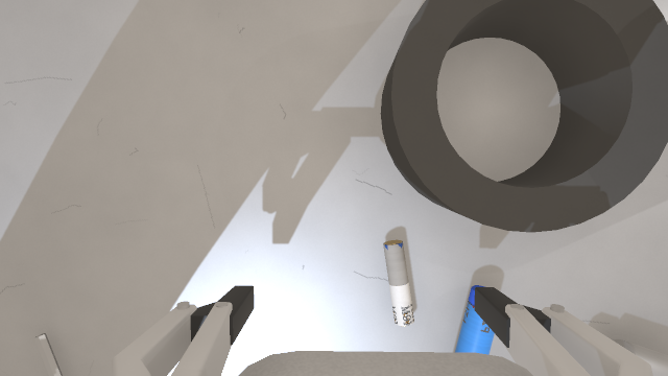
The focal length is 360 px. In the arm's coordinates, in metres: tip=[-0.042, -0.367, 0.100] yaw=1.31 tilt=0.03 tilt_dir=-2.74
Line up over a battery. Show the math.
Battery: at (399, 282)
Spot straight below the gripper: (361, 277)
Error right in the picture ≈ 0.019 m
Error up in the picture ≈ 0.001 m
Picture right, in the arm's axes = (cos(yaw), sin(yaw)) = (cos(1.31), sin(1.31)) = (0.258, 0.966)
Picture up, in the arm's axes = (-sin(yaw), cos(yaw)) = (-0.966, 0.258)
Move = error right × picture right + error up × picture up = 0.019 × (0.258, 0.966) + 0.001 × (-0.966, 0.258) = (0.004, 0.019) m
Goal = tip + move = (-0.042, -0.367) + (0.004, 0.019) = (-0.038, -0.348) m
Length of the move = √(0.004² + 0.019²) = 0.019 m
Lined up to begin with (within 0.02 m)? 0.019 < 0.02, so yes
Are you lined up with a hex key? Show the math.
Hex key: at (48, 355)
Spot straight below the gripper: (361, 277)
Error right in the picture ≈ -0.177 m
Error up in the picture ≈ -0.045 m
Picture right, in the arm's axes = (cos(yaw), sin(yaw)) = (cos(1.31), sin(1.31)) = (0.258, 0.966)
Picture up, in the arm's axes = (-sin(yaw), cos(yaw)) = (-0.966, 0.258)
Move = error right × picture right + error up × picture up = -0.177 × (0.258, 0.966) + (-0.045) × (-0.966, 0.258) = (-0.002, -0.183) m
Goal = tip + move = (-0.042, -0.367) + (-0.002, -0.183) = (-0.044, -0.550) m
Length of the move = √((-0.002)² + (-0.183)²) = 0.183 m
Lined up (within 0.02 m)? 0.183 ≥ 0.02, so no
